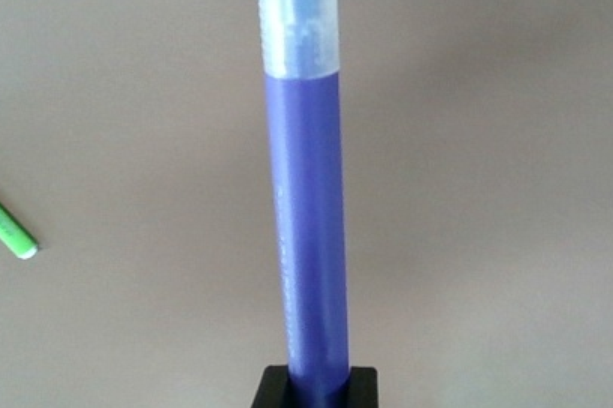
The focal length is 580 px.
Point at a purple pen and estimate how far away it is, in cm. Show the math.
Position in the image: (313, 219)
Edges: (271, 161), (342, 158)
Apparent size = √((342 - 271)² + (161 - 158)²) = 71 px
Real size ≈ 1.5 cm
Depth = focal length × real size / apparent size = 580 × 1.5 / 71 = 12.3 cm
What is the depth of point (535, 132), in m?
0.403
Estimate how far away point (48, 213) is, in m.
0.471
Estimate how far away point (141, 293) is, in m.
0.510
